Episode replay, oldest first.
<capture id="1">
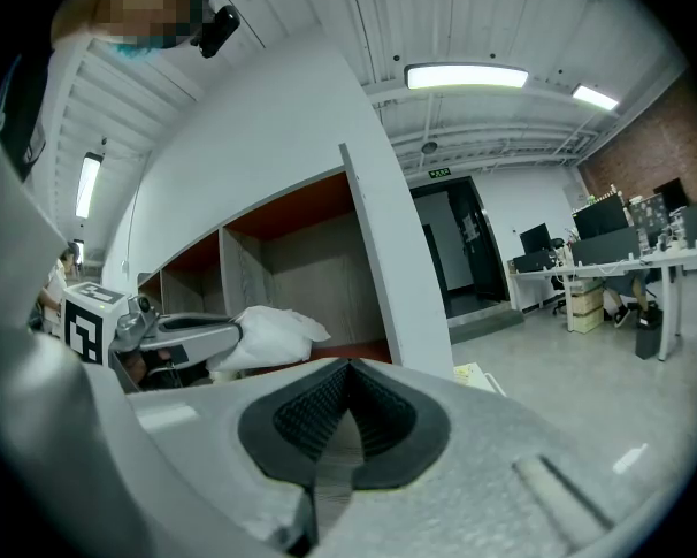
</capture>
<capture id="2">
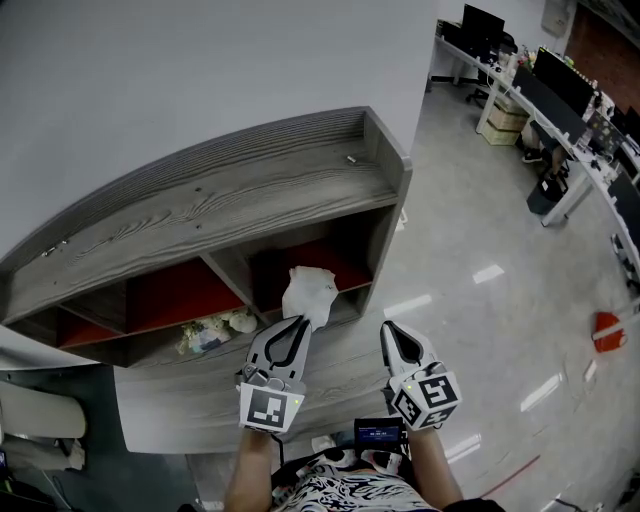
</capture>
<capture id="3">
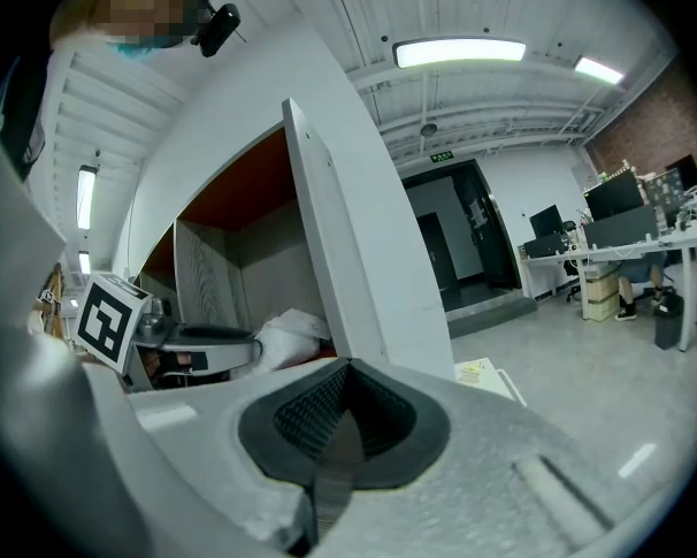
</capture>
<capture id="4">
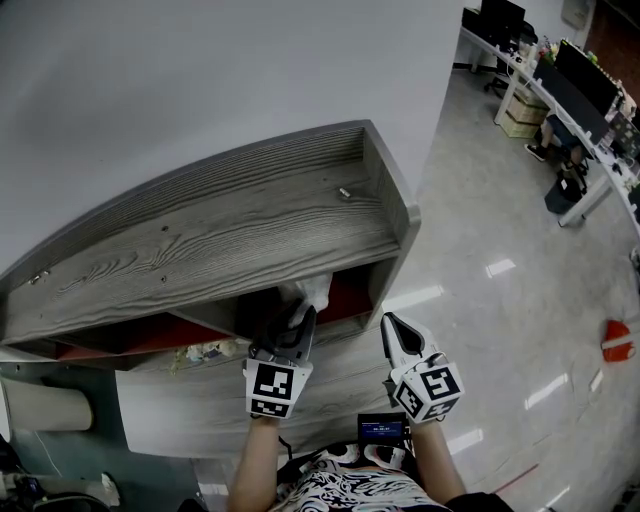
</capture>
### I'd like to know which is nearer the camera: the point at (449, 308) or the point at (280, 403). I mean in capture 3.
The point at (280, 403).

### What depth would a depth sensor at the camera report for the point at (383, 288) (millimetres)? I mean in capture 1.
196mm.

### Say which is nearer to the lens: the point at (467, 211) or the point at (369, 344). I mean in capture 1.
The point at (369, 344).

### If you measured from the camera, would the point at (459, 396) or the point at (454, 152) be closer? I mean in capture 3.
The point at (459, 396).

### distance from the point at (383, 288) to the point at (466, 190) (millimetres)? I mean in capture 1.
3428mm.

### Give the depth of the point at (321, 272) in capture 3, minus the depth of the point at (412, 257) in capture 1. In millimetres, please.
-179mm.

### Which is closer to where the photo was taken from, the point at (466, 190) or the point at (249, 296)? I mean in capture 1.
The point at (249, 296).

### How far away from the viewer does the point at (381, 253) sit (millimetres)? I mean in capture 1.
319mm.

